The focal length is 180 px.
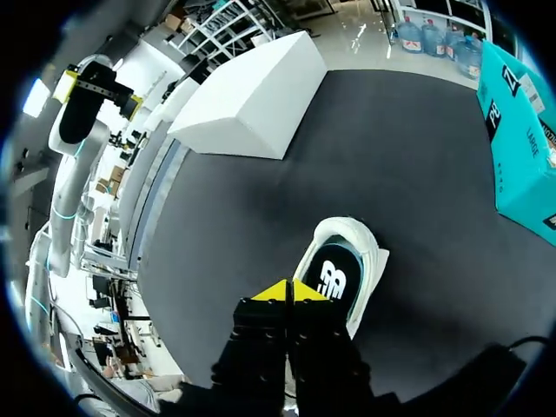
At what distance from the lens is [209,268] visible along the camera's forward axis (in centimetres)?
36.2

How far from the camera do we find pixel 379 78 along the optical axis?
11.60 inches

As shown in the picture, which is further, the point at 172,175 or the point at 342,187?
the point at 172,175

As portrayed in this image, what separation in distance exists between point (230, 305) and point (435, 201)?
390mm

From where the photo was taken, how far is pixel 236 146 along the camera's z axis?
0.355 metres

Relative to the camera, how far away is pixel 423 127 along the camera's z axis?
0.745 ft

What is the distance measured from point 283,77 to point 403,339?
1.497 ft

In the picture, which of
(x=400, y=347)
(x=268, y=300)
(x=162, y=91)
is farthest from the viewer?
(x=162, y=91)

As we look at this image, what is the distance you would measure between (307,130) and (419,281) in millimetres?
328

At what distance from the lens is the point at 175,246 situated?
46.0 cm

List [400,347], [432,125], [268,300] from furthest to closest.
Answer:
1. [432,125]
2. [400,347]
3. [268,300]

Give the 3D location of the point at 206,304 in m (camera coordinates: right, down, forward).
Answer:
(-0.189, 0.202, 0.340)

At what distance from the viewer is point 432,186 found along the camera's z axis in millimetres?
204

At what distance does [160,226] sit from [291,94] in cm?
62.2

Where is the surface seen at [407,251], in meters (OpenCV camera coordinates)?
(0.153, 0.050, 0.203)

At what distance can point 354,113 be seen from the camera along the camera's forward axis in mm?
300

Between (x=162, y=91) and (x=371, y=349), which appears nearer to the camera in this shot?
(x=371, y=349)

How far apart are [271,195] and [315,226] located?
107mm

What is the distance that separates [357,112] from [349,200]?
0.183 m

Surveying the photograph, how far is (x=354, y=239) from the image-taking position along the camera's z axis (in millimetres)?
144

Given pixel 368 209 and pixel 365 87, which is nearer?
pixel 368 209

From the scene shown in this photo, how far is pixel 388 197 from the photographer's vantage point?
0.234 meters

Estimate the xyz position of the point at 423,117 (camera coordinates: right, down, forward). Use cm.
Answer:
(23.7, -17.2, 22.9)
